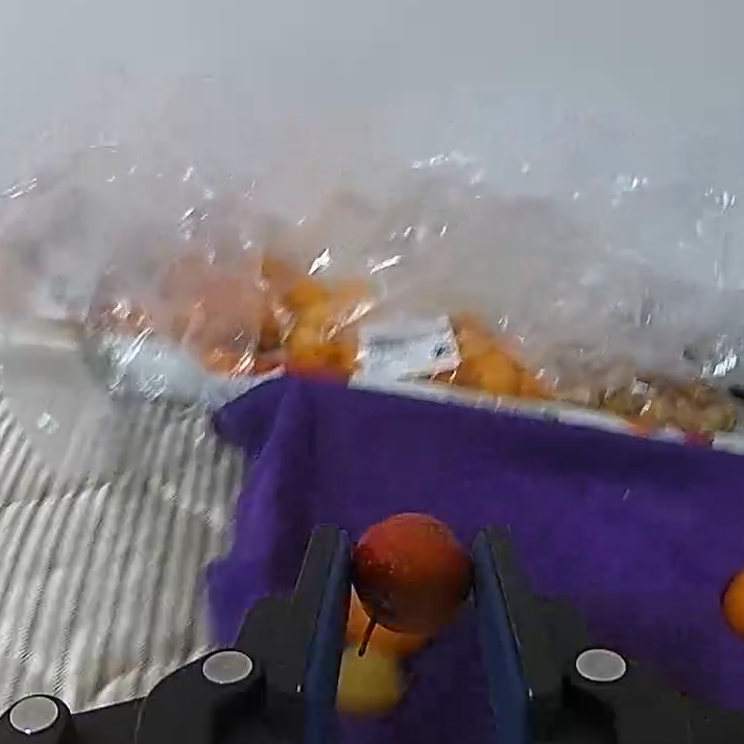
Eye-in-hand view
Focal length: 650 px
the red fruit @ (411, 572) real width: 2 cm
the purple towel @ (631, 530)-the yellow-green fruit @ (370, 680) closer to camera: the yellow-green fruit
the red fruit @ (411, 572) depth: 12 cm
